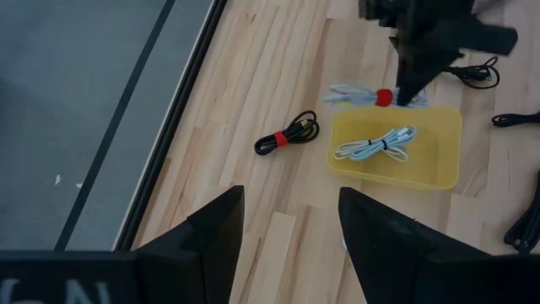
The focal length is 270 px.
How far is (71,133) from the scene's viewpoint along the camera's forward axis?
1782 mm

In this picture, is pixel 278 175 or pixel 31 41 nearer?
pixel 278 175

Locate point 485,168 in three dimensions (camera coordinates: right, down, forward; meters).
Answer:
(0.354, 0.023, 0.447)

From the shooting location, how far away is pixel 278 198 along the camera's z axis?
500 millimetres

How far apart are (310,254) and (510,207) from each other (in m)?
0.324

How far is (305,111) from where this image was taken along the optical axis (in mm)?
539

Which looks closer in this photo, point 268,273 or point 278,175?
point 268,273

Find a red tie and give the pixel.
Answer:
(282,138)

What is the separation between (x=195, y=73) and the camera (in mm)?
610

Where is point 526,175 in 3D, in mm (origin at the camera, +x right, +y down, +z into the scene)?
(407, 33, 433)

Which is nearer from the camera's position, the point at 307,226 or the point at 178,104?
the point at 307,226

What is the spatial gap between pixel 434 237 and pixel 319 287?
431 millimetres

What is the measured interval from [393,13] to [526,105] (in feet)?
1.210

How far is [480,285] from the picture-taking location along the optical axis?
0.045 m

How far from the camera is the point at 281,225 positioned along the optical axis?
48.7cm

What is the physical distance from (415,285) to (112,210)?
180.0cm

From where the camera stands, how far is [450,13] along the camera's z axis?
0.896ft

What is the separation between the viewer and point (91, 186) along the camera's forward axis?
164.2 cm
